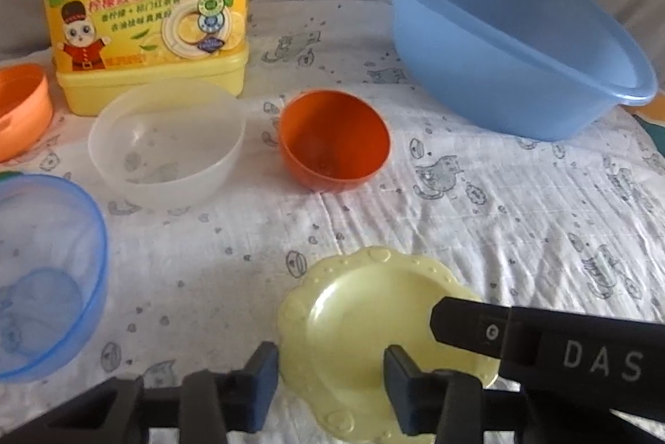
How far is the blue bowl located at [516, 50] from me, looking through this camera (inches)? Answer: About 8.7 inches.
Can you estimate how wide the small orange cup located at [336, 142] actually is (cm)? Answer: About 6.4 centimeters.
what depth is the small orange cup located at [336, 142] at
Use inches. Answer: About 10.2 inches.
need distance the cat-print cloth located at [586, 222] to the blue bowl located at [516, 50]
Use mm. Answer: About 136 millimeters.
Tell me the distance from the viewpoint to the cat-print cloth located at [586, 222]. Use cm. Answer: About 27.0 centimeters.
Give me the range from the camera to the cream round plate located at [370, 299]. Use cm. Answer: About 18.0 centimeters.
